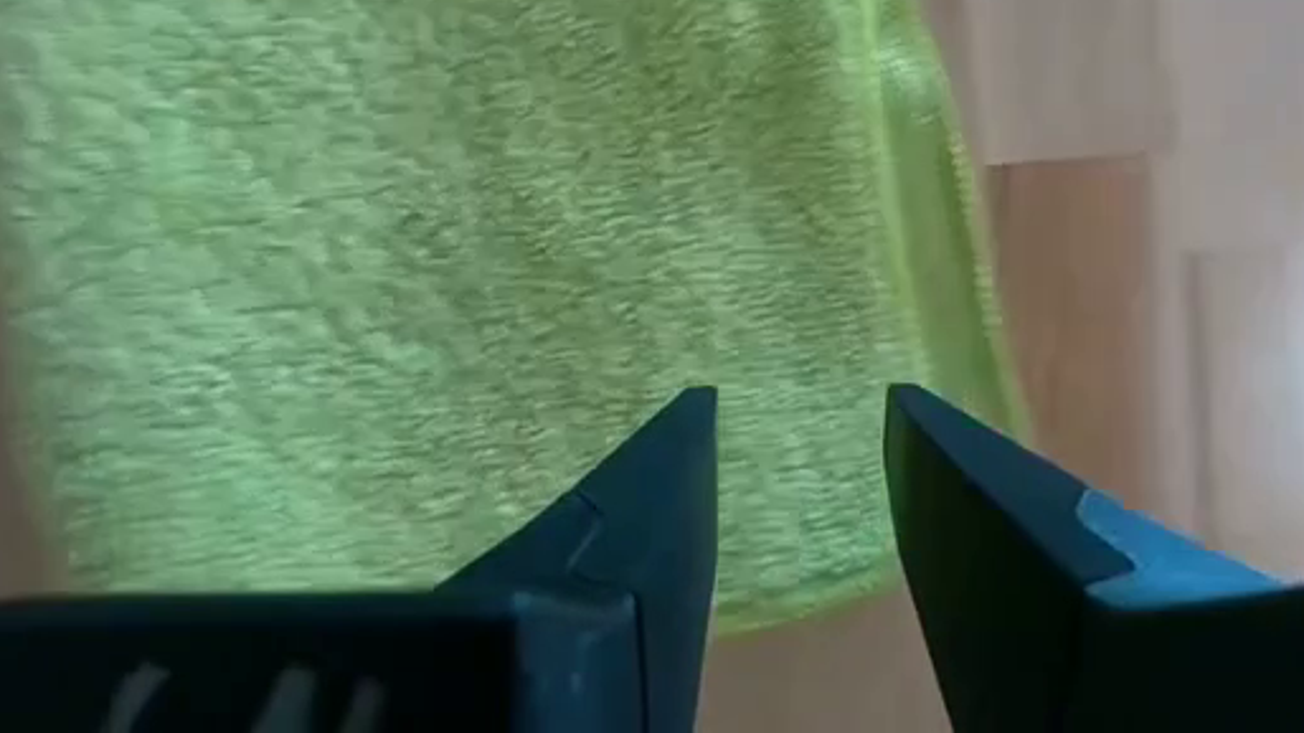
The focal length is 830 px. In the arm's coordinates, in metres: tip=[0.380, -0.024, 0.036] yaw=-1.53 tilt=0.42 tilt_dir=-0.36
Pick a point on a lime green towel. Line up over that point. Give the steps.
Lime green towel: pixel (468, 158)
Where the gripper would land: (746, 386)
Error right in the image ~ -0.049 m
Error up in the image ~ 0.040 m
Image right, in the arm's axes = (cos(yaw), sin(yaw)) = (cos(-1.53), sin(-1.53)) = (0.041, -0.999)
Image up, in the arm's axes = (-sin(yaw), cos(yaw)) = (0.999, 0.041)
Move = error right * image right + error up * image up = -0.049 * (0.041, -0.999) + 0.040 * (0.999, 0.041) = (0.038, 0.051) m
Goal = tip + move = (0.380, -0.024) + (0.038, 0.051) = (0.418, 0.027) m
Length of the move = sqrt(0.038**2 + 0.051**2) = 0.064 m
Lined up before moving (within 0.02 m)? 0.064 >= 0.02, so no
